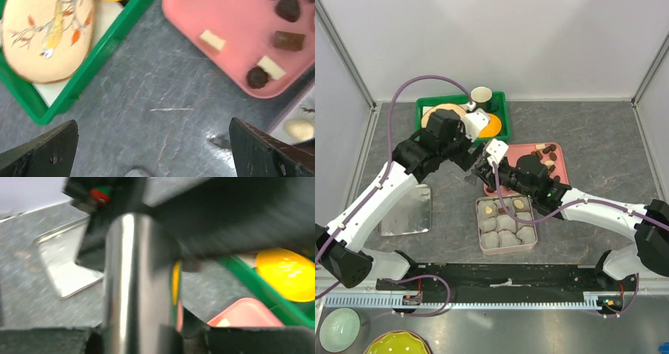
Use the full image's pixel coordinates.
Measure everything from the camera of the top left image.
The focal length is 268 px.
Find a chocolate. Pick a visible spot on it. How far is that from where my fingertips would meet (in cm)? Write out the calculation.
Where the fingertips would meet: pixel (153, 125), depth ≈ 14.9 cm
Chocolate: pixel (288, 7), depth ≈ 33.9 cm
Forward = object depth - fingertip depth = 33.9 - 14.9 = 19.0 cm
Right of the fingertips ≈ 17.1 cm
Down from the fingertips ≈ -12.6 cm
Straight-line distance = √(forward² + right² + down²) = √(19.0² + 17.1² + (-12.6)²) = 28.5 cm
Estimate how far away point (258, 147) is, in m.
0.108
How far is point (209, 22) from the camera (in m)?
0.387
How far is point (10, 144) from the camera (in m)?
0.524
